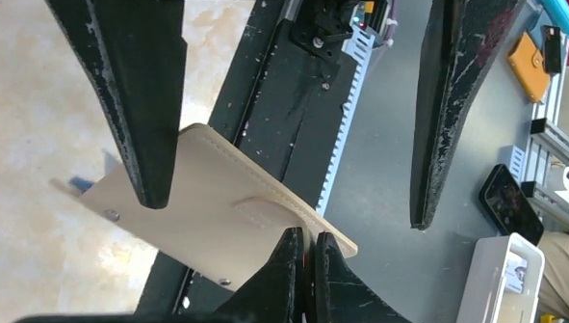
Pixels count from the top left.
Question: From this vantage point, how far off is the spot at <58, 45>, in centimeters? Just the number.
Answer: 38.1

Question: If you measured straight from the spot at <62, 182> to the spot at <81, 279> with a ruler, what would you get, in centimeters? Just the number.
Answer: 8.6

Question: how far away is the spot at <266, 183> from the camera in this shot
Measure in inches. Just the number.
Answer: 6.5

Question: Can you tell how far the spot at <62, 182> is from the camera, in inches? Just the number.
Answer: 14.5

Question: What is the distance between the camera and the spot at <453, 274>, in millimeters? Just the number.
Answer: 595

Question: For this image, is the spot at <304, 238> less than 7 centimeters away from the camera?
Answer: No.

